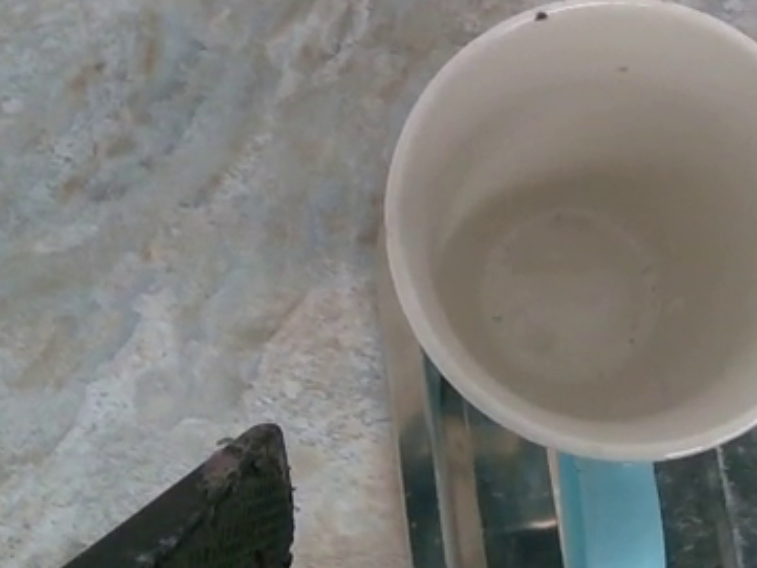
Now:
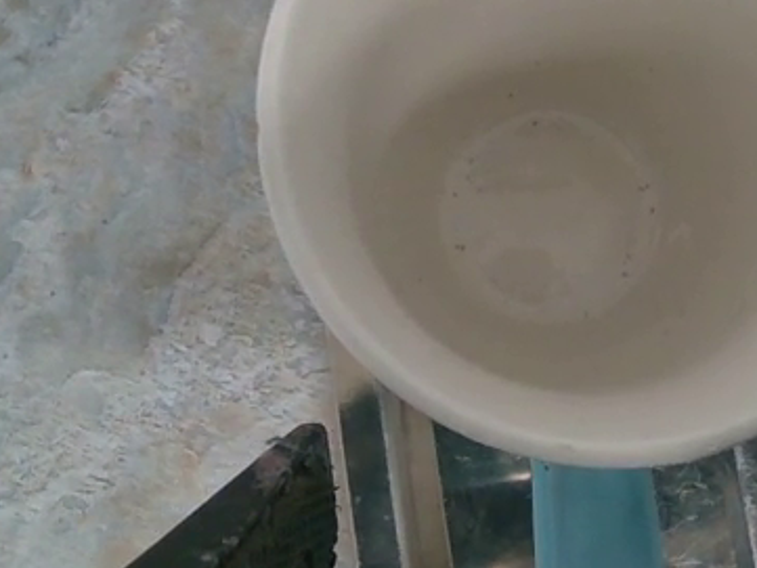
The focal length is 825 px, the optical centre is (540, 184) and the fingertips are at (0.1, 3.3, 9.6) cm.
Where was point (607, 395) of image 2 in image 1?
[616, 419]
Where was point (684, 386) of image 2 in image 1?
[672, 412]
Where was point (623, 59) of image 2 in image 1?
[630, 169]
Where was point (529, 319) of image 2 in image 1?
[553, 377]
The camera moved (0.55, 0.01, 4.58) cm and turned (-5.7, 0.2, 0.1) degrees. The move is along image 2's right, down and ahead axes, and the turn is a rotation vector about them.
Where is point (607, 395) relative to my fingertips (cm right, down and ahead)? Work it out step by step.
Match in image 1: (616, 419)
Lens distortion: small
Corrected for the turn = (616, 419) rotated by (5.7, -0.2, -0.1) degrees = (612, 332)
Parallax in y = 332 - 395 = -63 px
Pixels from centre = 332 - 184 = 148 px
Depth = (focal length · move down - pixels from centre · move ahead) / parallax = (825 · 0.01 - 148 · 4.58) / (-63) = (8.25 - 677.84) / (-63) = -669.59 / (-63) = 10.6 cm
Right of the camera = (x - centre x) · depth / focal length = (607 - 540) · 10.6 / 825 = 0.9 cm
Down from the camera = (y - centre y) · depth / focal length = (395 - 184) · 10.6 / 825 = 2.7 cm
From the fingertips = (right, down, depth) - fingertips = (0.9, 2.7, 10.6) - (0.1, 3.3, 9.6) = (0.8, -0.6, 1.0) cm
Between the fingers? maybe
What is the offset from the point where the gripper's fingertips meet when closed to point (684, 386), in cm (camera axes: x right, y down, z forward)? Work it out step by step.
Match in image 1: (672, 412)
Lens distortion: small
Corrected for the turn = (672, 412) rotated by (5.7, -0.2, -0.1) degrees = (666, 325)
Parallax in y = 325 - 386 = -61 px
Pixels from centre = 325 - 184 = 141 px
Depth = (focal length · move down - pixels from centre · move ahead) / parallax = (825 · 0.01 - 141 · 4.58) / (-61) = (8.25 - 645.78) / (-61) = -637.53 / (-61) = 10.5 cm
Right of the camera = (x - centre x) · depth / focal length = (684 - 540) · 10.5 / 825 = 1.8 cm
Down from the camera = (y - centre y) · depth / focal length = (386 - 184) · 10.5 / 825 = 2.6 cm
From the fingertips = (right, down, depth) - fingertips = (1.8, 2.6, 10.5) - (0.1, 3.3, 9.6) = (1.7, -0.7, 0.9) cm
Between the fingers? maybe
